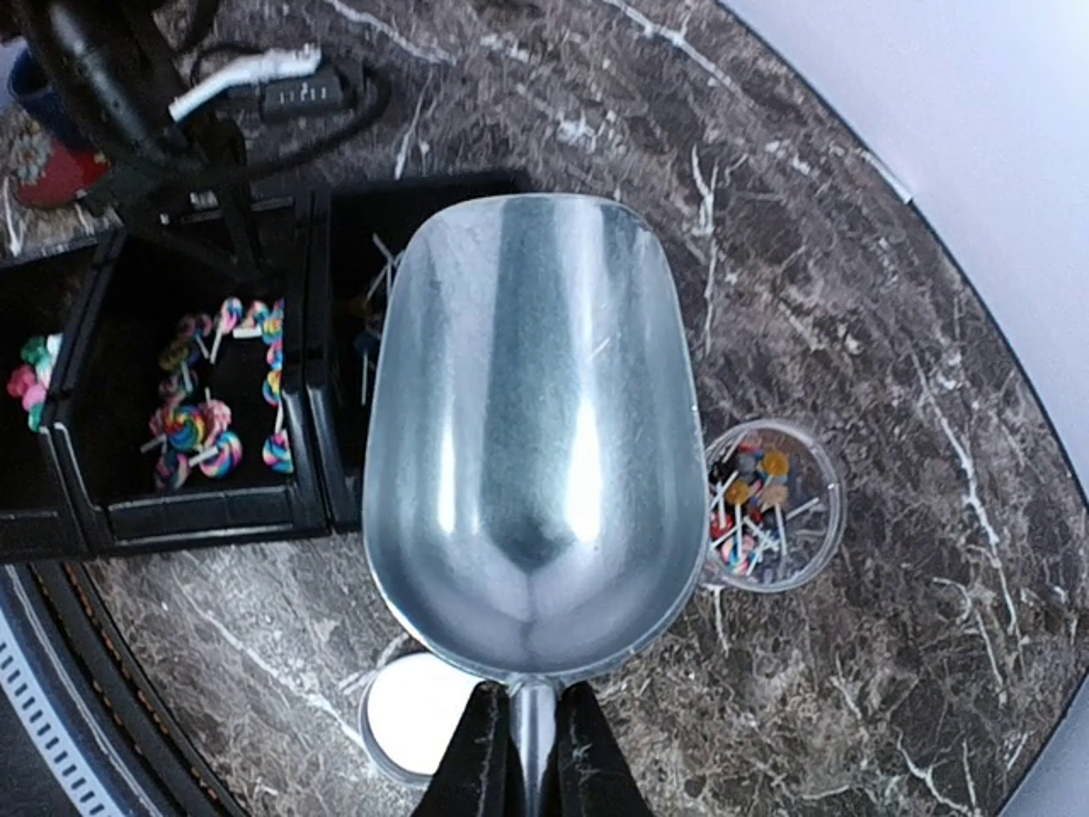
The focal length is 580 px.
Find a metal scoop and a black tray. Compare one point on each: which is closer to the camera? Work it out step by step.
Metal scoop: pixel (535, 494), depth ≈ 10.7 cm
Black tray: pixel (148, 285), depth ≈ 28.6 cm
Compare the depths: 10.7 < 28.6
Closer: metal scoop
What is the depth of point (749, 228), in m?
0.401
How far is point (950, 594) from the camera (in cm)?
36.0
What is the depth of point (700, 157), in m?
0.411
